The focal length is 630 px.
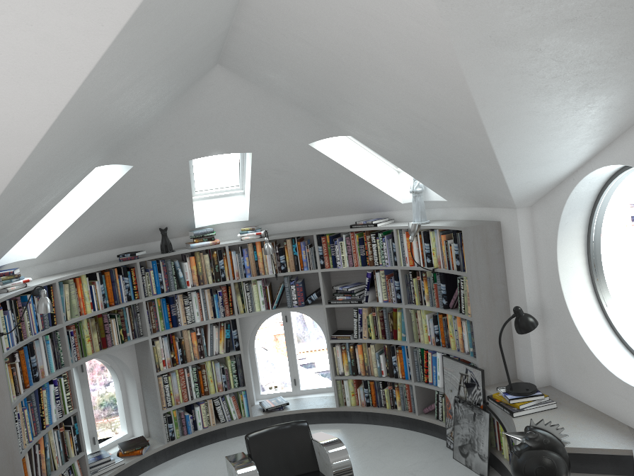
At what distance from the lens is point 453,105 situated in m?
3.23

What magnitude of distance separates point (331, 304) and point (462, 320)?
150 centimetres

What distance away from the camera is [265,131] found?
537 cm

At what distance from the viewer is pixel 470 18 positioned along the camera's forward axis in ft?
7.78

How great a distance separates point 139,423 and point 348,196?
10.5 feet

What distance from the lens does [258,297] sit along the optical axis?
22.0 ft

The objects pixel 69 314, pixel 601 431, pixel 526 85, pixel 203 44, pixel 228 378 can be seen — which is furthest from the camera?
pixel 228 378

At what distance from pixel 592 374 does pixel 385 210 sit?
2579mm

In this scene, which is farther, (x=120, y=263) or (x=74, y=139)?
(x=120, y=263)

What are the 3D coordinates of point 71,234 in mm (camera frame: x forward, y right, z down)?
(5543, -2183, -29)

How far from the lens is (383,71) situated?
10.4 feet

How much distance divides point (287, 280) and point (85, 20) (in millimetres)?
4844

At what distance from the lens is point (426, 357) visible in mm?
6040

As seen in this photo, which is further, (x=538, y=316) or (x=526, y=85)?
(x=538, y=316)

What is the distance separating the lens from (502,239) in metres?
5.30

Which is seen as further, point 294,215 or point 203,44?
point 294,215

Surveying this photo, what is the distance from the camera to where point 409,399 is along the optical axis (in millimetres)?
6305

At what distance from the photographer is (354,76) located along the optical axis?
137 inches

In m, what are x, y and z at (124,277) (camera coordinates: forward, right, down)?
(6.10, -1.88, 0.38)

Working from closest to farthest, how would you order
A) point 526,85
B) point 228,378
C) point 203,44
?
point 526,85 < point 203,44 < point 228,378

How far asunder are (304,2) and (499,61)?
0.89 meters

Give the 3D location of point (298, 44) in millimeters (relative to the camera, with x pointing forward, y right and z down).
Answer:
(3353, -97, -1042)

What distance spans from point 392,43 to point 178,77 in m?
1.57
